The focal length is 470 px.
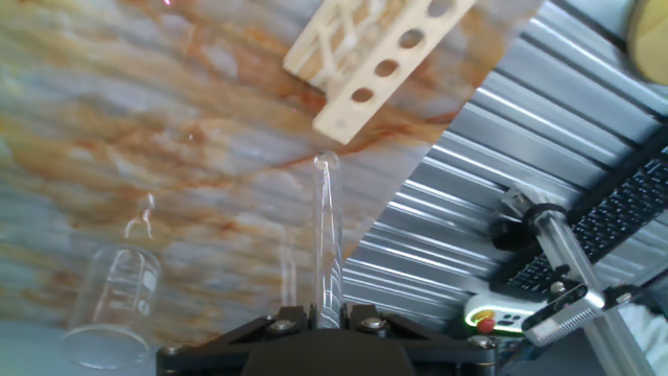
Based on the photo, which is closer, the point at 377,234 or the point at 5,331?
the point at 377,234

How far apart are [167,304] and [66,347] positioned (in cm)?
16.8

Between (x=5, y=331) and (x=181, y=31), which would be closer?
(x=181, y=31)

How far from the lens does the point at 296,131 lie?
498 mm

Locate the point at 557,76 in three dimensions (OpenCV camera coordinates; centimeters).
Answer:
(22.5, -10.9, 48.4)

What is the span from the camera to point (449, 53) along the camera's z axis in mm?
453

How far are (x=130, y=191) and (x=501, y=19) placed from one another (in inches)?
16.79

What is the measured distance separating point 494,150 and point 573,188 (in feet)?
0.460

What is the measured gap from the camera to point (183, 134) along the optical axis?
1.596 ft

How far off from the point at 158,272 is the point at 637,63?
23.14 inches

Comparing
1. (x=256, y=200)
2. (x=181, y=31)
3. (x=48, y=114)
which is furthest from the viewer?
(x=256, y=200)

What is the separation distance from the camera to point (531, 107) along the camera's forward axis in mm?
507

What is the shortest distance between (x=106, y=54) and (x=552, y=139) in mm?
471

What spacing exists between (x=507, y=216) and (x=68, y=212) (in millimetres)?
541

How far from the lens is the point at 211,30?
416mm

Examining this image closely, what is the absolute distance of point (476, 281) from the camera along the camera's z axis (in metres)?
0.726

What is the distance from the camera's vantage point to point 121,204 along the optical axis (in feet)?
1.791

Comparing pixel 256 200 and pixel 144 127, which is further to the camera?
pixel 256 200

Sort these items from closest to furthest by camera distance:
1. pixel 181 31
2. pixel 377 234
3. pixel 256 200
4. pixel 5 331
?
pixel 181 31
pixel 256 200
pixel 377 234
pixel 5 331

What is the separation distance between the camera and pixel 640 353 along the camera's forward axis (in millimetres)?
452

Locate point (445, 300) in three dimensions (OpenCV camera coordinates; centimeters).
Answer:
(17.3, 18.6, 75.5)

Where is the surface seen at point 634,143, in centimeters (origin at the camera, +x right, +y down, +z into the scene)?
(35.0, -4.7, 55.8)

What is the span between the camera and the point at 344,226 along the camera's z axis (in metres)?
0.608
